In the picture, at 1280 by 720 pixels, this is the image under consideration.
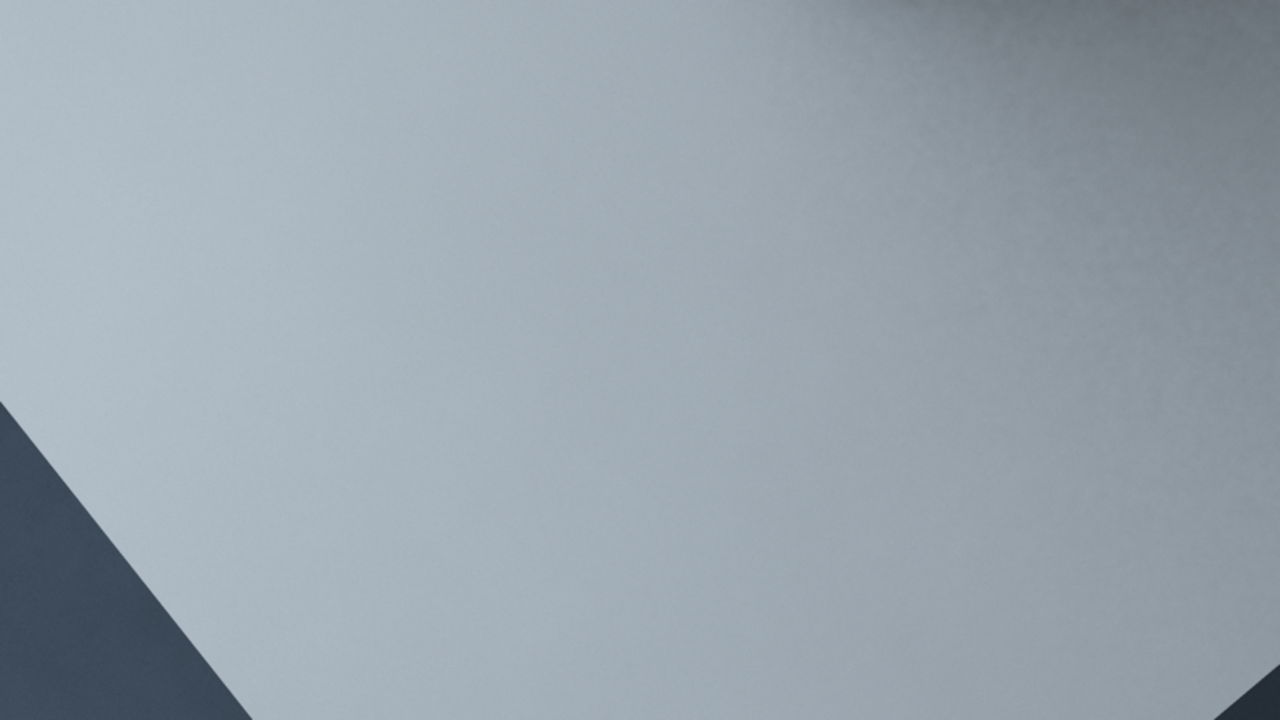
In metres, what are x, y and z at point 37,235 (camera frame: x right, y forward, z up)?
(-0.093, 0.410, 0.019)

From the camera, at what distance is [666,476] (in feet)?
1.33

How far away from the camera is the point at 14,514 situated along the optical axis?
68.5 cm

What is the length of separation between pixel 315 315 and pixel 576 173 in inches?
1.80

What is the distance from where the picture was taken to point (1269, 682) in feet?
2.23

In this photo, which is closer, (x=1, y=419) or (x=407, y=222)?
(x=407, y=222)

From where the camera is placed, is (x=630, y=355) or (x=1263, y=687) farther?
(x=1263, y=687)

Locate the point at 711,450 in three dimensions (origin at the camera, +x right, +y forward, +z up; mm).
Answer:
(11, 406, -14)

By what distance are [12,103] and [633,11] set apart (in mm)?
97

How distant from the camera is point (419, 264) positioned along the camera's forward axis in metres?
0.41

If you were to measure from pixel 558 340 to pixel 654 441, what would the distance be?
21mm

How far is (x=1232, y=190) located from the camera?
0.41 meters

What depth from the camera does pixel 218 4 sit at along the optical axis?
41.5cm

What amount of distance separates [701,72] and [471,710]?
4.10 inches

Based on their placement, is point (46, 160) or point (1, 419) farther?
point (1, 419)

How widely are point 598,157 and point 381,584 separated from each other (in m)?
0.07

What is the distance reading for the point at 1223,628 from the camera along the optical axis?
15.84 inches

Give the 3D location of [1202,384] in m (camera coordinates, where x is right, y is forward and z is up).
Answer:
(0.086, 0.407, -0.004)

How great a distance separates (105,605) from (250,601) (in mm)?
291

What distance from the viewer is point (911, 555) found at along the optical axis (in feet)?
1.32

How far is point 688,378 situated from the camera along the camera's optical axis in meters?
0.41
